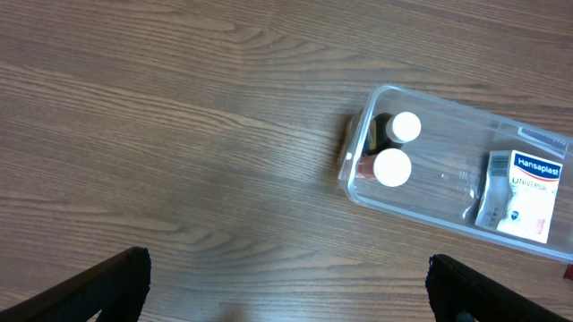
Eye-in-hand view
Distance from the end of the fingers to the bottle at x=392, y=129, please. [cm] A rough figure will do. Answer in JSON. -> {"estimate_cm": 23}
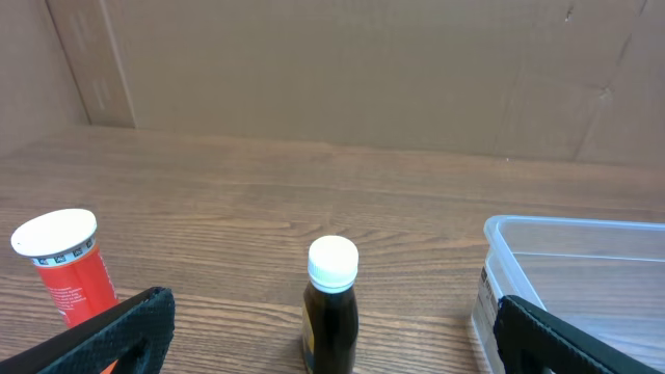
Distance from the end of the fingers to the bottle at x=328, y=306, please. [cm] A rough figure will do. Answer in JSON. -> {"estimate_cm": 11}
